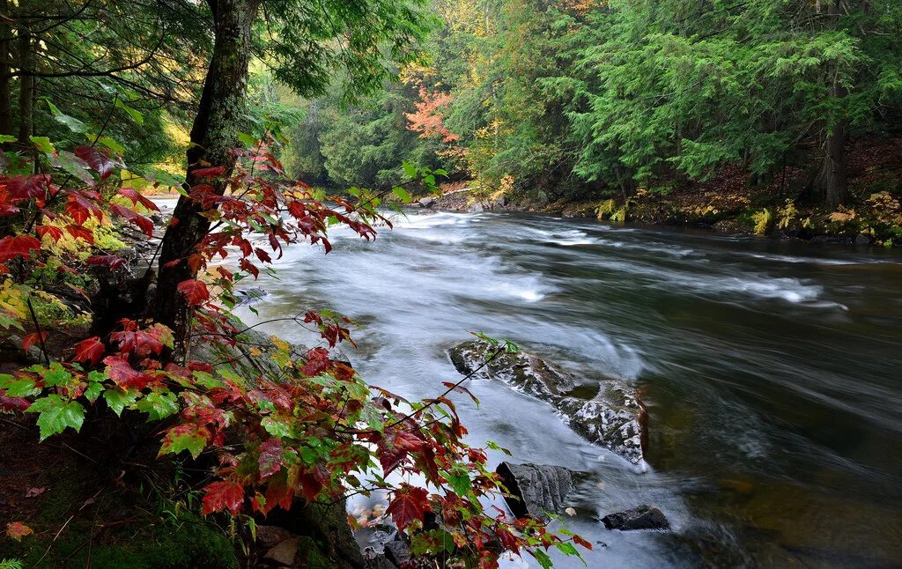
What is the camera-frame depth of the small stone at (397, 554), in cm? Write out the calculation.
Edges: (398, 537), (398, 568)
True size parallel to the image plane: about 18.7 cm
Apparent size = 568 - 537 = 31 px
Focal length: about 470 px
Distance from the camera = focal length * true size / apparent size = 470 * 18.7 / 31 = 283.5 cm
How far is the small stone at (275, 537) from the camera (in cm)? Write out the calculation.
Edges: (256, 536), (290, 536)
True size parallel to the image plane: about 15.2 cm
Apparent size = 290 - 256 = 34 px
Distance from the camera = focal length * true size / apparent size = 470 * 15.2 / 34 = 210.1 cm
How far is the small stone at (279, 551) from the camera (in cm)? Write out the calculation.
Edges: (265, 554), (296, 554)
True size parallel to the image plane: about 13.6 cm
Apparent size = 296 - 265 = 31 px
Distance from the camera = focal length * true size / apparent size = 470 * 13.6 / 31 = 206.2 cm
